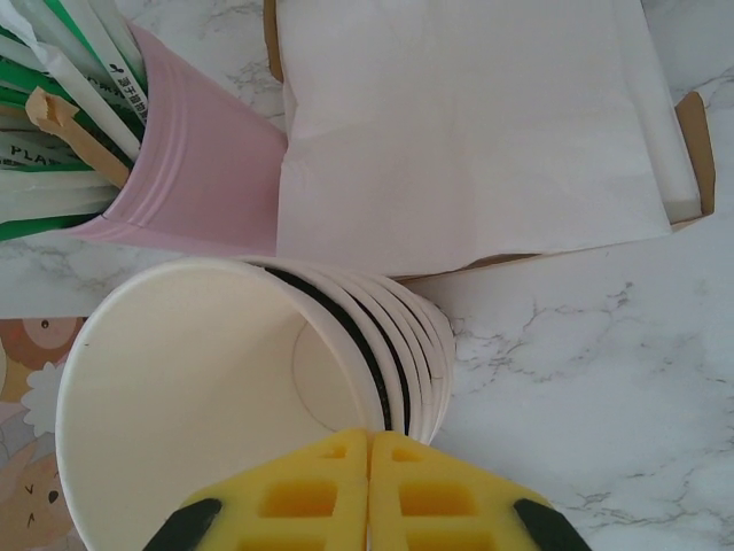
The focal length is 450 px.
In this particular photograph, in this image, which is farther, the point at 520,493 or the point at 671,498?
the point at 671,498

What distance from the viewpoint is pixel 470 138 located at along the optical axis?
0.25m

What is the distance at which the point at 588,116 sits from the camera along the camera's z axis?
23.5 cm

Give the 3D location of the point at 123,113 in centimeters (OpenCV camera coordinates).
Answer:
(-9.9, -6.7, 18.3)

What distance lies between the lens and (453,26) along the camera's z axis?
26.3 centimetres

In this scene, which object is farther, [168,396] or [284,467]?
[168,396]

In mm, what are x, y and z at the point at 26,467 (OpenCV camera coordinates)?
(-206, 114, 272)

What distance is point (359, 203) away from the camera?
0.26 metres

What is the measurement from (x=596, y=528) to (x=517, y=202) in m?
0.20

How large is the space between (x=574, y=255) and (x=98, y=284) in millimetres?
381

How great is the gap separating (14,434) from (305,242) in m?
0.21

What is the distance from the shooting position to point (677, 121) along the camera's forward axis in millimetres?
227

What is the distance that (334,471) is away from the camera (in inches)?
2.86

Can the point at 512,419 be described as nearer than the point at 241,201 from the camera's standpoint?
No

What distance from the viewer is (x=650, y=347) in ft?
0.85

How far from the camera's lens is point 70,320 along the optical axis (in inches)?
12.22

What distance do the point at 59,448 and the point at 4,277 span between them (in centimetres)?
41.7

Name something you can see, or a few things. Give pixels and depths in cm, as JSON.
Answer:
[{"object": "top cup", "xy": [184, 390], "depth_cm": 14.7}, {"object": "cups", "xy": [195, 161], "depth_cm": 21.1}]
